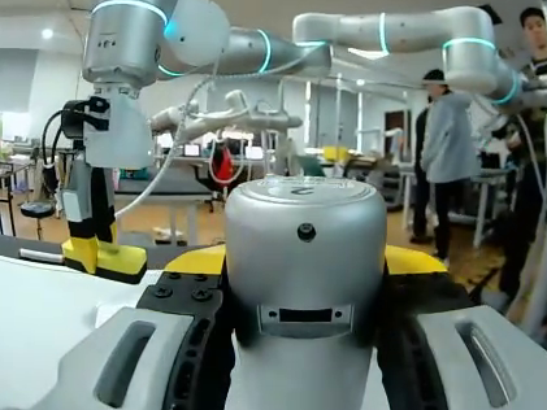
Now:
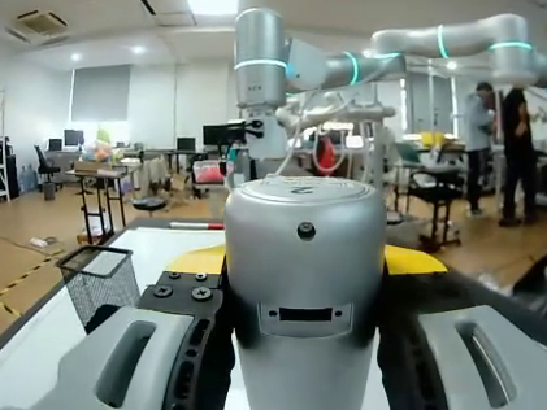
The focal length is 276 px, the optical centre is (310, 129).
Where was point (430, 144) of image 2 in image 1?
[333, 159]
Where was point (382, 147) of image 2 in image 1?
[284, 159]
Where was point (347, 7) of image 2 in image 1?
[263, 10]
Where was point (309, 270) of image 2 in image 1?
moved
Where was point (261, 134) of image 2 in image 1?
[106, 123]
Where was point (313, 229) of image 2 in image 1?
moved
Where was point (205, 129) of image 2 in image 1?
hidden
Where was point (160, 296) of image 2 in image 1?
on the gripper
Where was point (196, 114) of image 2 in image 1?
hidden
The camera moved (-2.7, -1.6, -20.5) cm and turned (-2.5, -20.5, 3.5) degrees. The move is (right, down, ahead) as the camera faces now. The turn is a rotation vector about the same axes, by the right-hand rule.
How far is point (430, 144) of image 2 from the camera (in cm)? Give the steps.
In image 1: (333, 159)
Lens distortion: too large to triangulate
Depth ≈ 463.5 cm
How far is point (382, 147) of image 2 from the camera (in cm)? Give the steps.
In image 1: (284, 159)
Lens distortion: small
Without the rotation = (284, 159) rotated by (2.5, 20.5, -3.5) degrees = (386, 146)
Shift in x = 386 - 382 = 4 px, too small to triangulate
Depth ≈ 233.3 cm
